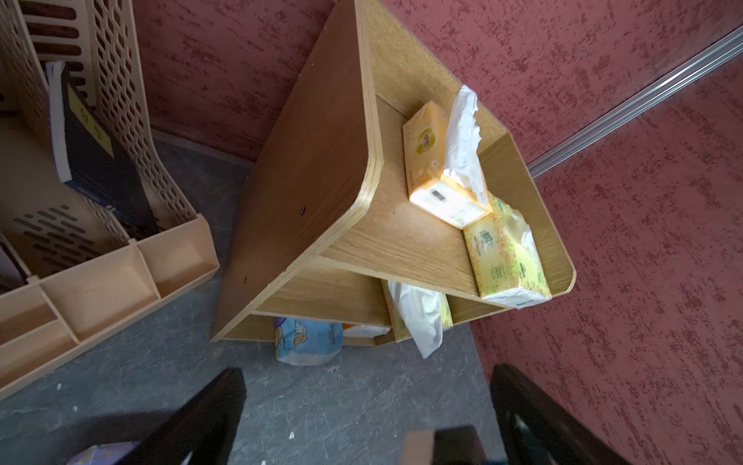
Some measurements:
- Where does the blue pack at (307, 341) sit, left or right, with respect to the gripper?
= left
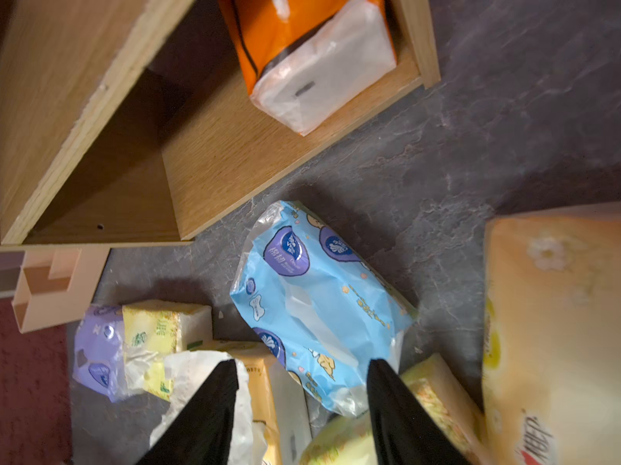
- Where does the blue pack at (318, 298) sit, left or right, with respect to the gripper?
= right
